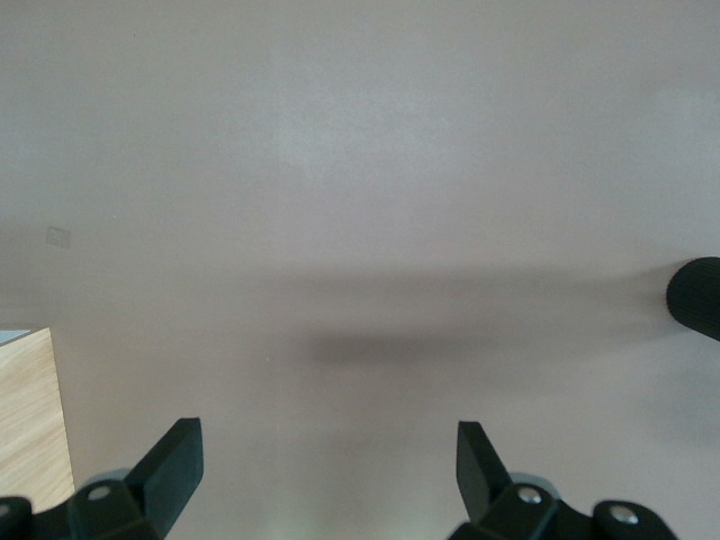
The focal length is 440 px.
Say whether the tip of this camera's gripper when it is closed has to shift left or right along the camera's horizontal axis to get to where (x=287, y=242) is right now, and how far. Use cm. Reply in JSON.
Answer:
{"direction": "left", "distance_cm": 8.3}

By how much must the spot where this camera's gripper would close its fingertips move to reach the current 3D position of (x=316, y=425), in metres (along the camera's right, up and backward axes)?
(-0.051, -0.147, -0.420)

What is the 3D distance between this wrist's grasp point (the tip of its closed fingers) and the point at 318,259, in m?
0.389

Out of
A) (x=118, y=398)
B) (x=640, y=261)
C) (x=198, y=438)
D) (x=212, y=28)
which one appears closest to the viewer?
(x=198, y=438)

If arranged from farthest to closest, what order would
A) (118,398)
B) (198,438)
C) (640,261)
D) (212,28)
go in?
1. (118,398)
2. (640,261)
3. (212,28)
4. (198,438)

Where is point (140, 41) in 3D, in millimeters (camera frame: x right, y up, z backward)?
(-258, 268, -500)

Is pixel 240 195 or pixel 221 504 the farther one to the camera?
pixel 221 504

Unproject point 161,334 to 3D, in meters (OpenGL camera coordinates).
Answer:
(-0.262, -0.082, -0.563)

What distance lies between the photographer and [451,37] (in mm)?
497

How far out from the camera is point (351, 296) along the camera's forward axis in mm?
551

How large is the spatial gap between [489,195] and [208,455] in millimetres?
507

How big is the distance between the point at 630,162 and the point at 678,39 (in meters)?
0.142

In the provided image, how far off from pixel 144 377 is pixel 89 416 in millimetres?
100

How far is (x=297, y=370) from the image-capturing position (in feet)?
1.870

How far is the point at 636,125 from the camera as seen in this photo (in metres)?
0.513

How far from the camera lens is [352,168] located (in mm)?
523

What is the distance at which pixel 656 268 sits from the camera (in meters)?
0.543

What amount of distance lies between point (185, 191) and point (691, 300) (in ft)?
2.046

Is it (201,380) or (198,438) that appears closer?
(198,438)

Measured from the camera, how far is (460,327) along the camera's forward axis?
21.98 inches

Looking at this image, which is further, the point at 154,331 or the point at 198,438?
the point at 154,331

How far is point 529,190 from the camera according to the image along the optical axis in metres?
0.527

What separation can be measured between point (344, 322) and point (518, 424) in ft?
0.893

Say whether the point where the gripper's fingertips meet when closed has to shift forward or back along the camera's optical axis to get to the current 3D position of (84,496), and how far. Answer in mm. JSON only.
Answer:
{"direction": "back", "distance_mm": 41}

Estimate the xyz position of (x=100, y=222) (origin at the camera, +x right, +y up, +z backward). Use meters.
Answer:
(-0.326, 0.062, -0.537)

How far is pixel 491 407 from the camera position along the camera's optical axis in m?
0.578

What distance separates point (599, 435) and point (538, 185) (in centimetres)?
34.9
